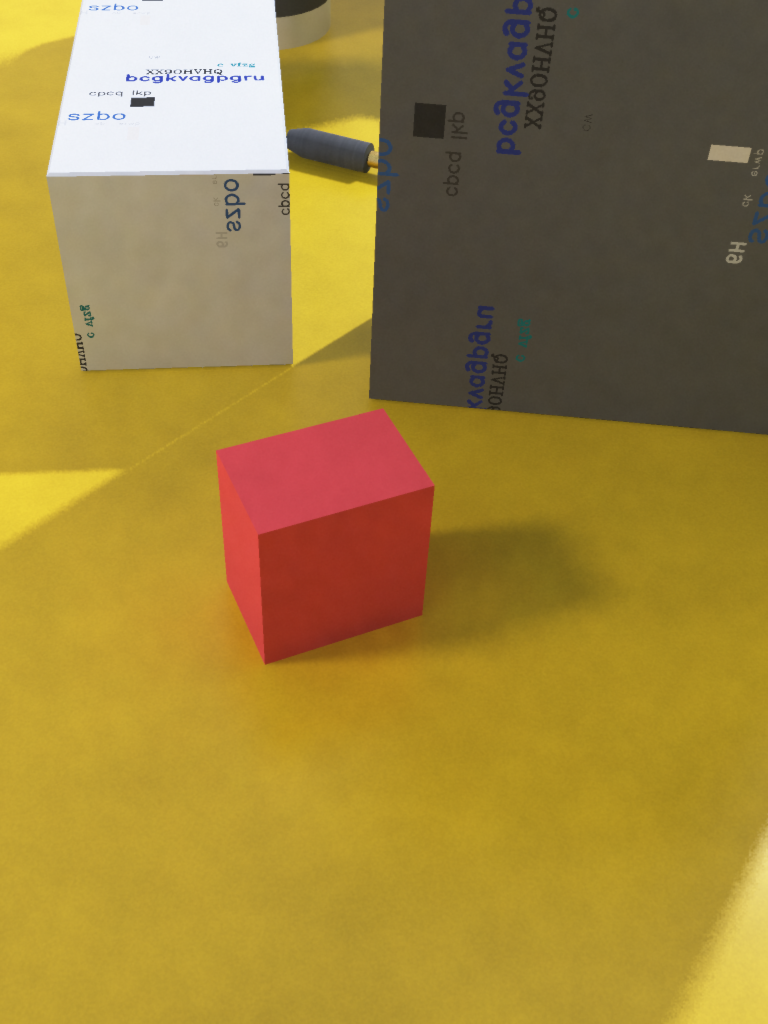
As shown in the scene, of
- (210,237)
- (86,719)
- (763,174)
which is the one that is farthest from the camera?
(210,237)

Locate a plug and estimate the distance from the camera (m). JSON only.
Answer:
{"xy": [332, 149], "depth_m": 0.460}

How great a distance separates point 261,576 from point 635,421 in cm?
14.7

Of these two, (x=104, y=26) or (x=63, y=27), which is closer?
(x=104, y=26)

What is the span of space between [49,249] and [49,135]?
0.281 feet

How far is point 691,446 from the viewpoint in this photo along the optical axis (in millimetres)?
356

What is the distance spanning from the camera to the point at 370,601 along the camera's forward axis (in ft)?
0.955

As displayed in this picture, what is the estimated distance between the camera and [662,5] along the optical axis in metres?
0.273

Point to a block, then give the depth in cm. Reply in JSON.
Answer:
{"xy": [325, 532], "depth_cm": 26.7}

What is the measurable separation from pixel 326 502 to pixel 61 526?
3.70 inches

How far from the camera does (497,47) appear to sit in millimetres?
284

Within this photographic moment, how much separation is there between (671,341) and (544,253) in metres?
0.048

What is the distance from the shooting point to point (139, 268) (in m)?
0.345

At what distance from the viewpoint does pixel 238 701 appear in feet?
0.927

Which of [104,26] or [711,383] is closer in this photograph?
[711,383]

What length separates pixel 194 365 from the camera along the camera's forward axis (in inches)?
14.64

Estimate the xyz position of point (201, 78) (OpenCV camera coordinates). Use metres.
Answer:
(-0.057, -0.136, 0.366)

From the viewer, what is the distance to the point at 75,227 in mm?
333

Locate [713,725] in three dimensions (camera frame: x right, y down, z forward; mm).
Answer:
(80, 52, 283)
